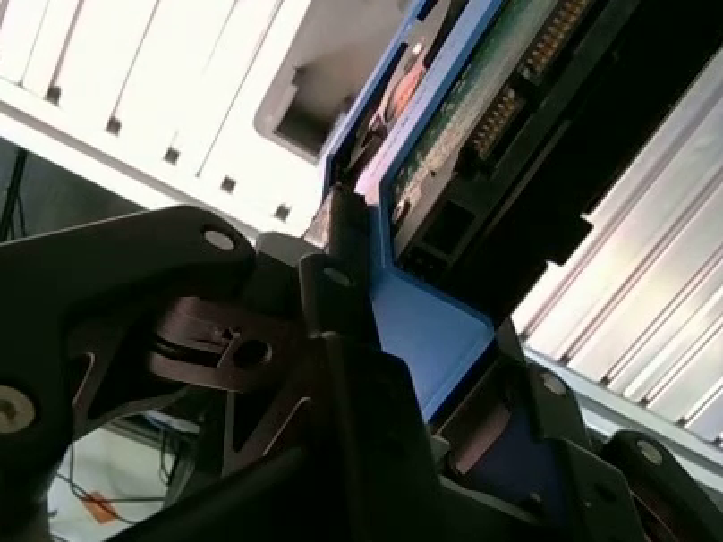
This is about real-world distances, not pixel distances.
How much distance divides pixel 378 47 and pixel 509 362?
1.080 ft

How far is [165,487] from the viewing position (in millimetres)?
1453

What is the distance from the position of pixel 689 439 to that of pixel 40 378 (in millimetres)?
587

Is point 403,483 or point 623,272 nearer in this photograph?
point 403,483

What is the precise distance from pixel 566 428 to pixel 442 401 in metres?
0.029

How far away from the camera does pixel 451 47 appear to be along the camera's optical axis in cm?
15.6

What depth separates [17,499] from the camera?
6.6 cm

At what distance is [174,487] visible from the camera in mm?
1314

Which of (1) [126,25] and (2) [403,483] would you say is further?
(1) [126,25]

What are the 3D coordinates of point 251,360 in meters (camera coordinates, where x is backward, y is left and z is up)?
(-0.112, 0.017, -0.014)

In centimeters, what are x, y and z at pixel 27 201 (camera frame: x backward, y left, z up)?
(-135.1, 63.6, 13.2)

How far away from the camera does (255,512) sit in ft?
0.239

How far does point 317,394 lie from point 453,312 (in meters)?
0.044

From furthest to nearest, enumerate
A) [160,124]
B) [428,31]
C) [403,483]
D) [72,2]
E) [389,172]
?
[160,124]
[72,2]
[428,31]
[389,172]
[403,483]

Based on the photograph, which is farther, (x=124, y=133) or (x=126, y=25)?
(x=124, y=133)

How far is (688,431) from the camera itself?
1.842ft

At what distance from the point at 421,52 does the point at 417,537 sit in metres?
0.156

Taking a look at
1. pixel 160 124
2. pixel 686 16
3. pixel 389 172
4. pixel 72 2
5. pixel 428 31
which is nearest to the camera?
pixel 686 16

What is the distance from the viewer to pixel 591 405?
54.9cm

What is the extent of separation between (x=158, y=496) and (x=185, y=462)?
0.802 ft

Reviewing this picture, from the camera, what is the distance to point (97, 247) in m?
0.096

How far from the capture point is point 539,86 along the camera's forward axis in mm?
117

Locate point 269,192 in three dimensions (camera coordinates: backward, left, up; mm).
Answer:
(-472, 61, 51)
